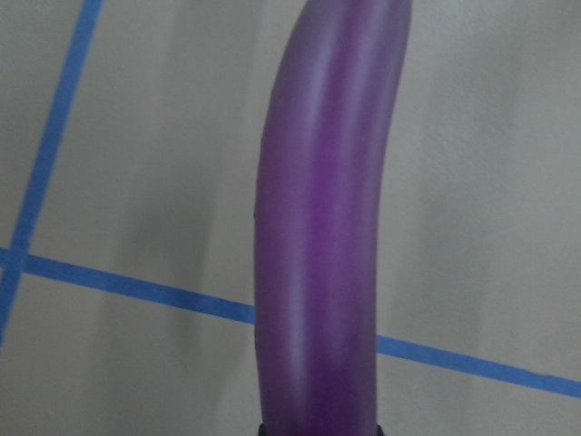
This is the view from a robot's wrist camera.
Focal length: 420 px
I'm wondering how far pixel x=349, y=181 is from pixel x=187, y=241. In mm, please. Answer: 148 mm
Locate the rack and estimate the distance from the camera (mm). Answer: not found
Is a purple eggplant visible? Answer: yes
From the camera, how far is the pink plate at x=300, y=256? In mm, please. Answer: not in this picture
